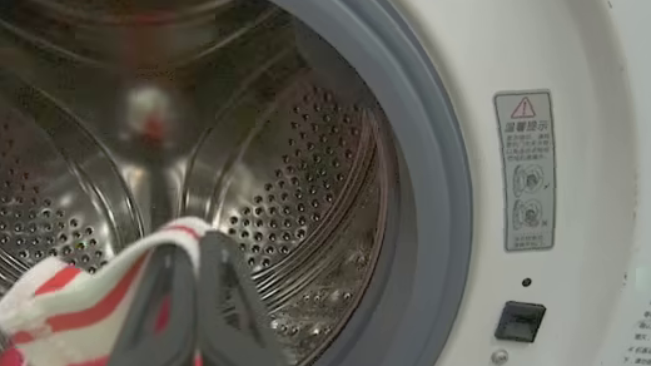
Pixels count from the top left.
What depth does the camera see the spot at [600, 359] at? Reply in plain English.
Depth: 33.2 cm.

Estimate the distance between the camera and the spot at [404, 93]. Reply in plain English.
I'd say 26.6 cm.

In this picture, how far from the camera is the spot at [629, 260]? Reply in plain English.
It's about 31.4 cm away.

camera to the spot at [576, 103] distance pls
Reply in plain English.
That's 28.6 cm.

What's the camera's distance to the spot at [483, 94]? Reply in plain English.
27.9 cm.

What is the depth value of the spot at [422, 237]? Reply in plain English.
Somewhere near 29.9 cm.

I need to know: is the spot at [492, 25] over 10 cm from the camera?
yes

